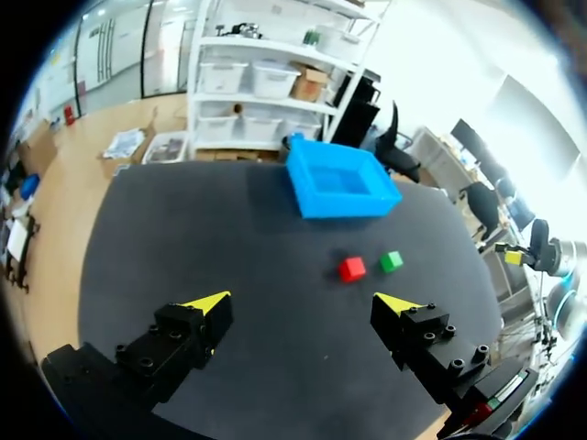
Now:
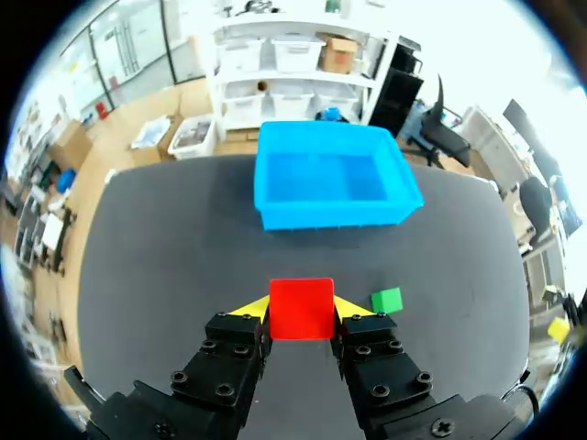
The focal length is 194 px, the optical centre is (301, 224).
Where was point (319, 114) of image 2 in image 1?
[285, 138]
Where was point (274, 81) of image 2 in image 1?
[248, 104]
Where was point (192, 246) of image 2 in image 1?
[241, 231]
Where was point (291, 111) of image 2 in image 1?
[259, 134]
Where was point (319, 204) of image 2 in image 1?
[348, 195]
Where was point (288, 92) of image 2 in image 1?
[259, 116]
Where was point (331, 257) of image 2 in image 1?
[349, 235]
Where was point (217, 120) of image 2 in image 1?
[190, 138]
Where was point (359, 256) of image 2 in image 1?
[365, 235]
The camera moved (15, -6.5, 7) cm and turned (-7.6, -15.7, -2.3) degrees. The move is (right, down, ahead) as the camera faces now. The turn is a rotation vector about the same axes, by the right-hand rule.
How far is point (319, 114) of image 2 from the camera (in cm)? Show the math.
Same point in image 1: (285, 138)
Lens distortion: too large to triangulate
Estimated depth ≈ 118.8 cm
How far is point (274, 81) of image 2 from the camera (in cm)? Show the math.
Same point in image 1: (248, 104)
Lens distortion: too large to triangulate
Estimated depth ≈ 114.3 cm
